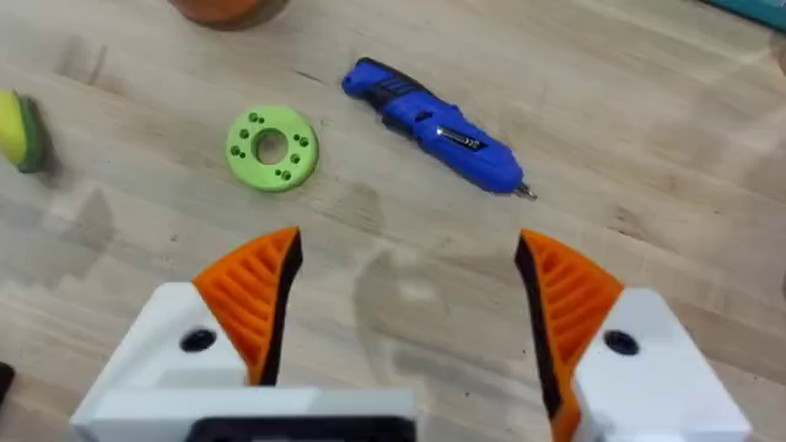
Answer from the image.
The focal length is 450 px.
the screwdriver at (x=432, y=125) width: 0.052 m
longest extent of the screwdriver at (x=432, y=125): 0.220 m
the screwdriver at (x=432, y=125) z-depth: 0.432 m
